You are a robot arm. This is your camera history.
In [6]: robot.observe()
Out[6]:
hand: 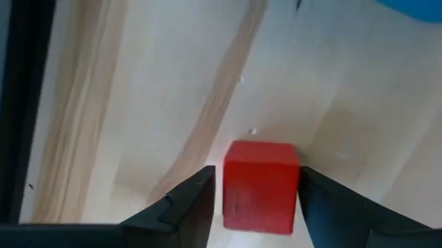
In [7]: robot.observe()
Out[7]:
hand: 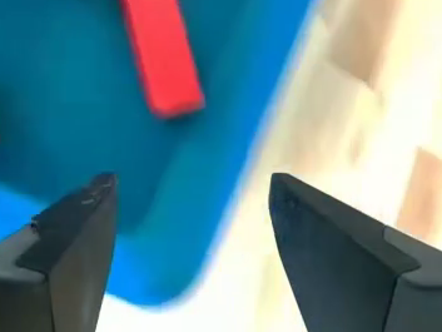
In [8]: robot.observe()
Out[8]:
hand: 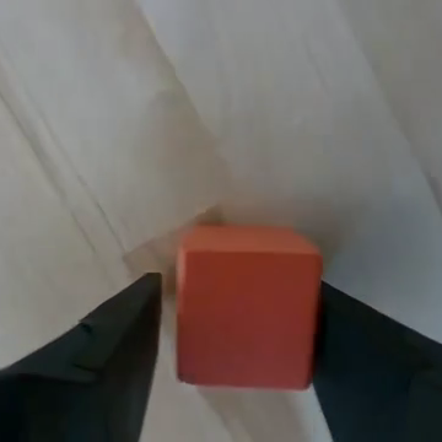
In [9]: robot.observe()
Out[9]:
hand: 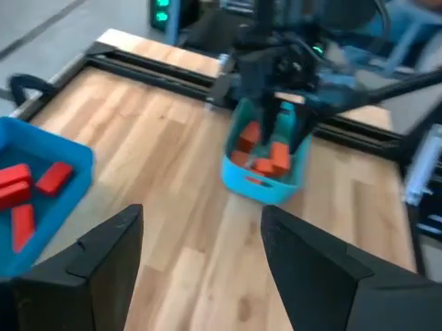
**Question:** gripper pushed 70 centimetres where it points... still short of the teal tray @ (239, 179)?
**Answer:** no

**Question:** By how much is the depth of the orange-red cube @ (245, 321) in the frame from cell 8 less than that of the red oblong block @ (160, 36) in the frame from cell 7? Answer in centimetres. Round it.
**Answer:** 12

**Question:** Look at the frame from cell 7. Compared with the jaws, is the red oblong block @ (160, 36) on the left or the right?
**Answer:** left

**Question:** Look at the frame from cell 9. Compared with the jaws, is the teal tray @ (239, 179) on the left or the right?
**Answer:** right

